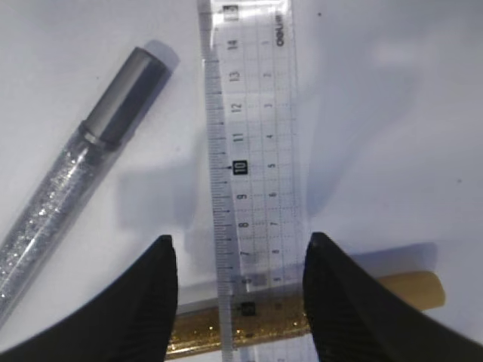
[request] How much should the hand move in the plane at right angles to the fingers to point right at the gold pen at (283, 320)?
Options: 15 millimeters to the right, 32 millimeters down | 15 millimeters to the right, 32 millimeters up
[reply] 15 millimeters to the right, 32 millimeters down
[request] Advance the TCP 48 millimeters along its approach direction: would it remain short of the ruler?
Options: Yes | No
[reply] No
[request] fingertips—the silver pen at (76, 182) distance?
Options: 101 millimeters | 56 millimeters
[reply] 56 millimeters
[request] Depth to the gold pen at (283, 320), please.
Options: 133 millimeters | 93 millimeters
[reply] 133 millimeters
[request] How far sideways must you move the gripper to be aligned with the ruler? No need to be exact.
[reply] 5 millimeters to the right
